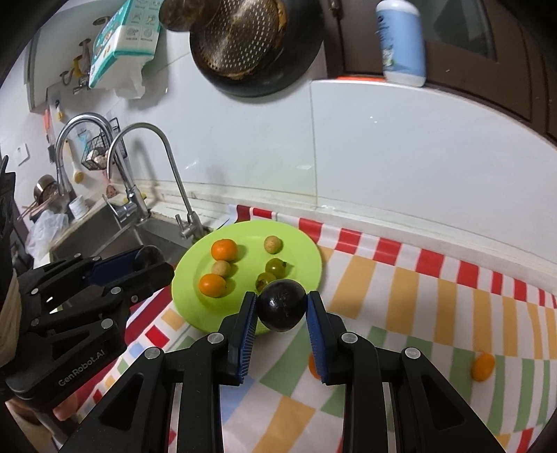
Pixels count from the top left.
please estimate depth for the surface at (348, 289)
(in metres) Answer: Somewhere near 0.269 m.
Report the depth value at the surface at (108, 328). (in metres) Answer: Looks like 0.067 m.
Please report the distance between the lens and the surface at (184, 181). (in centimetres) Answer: I'd say 49.1 cm.
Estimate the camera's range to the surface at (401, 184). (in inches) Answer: Its depth is about 10.2 in.
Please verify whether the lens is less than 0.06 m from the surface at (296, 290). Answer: no
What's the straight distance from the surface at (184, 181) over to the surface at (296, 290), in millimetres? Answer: Best guess: 489 mm.
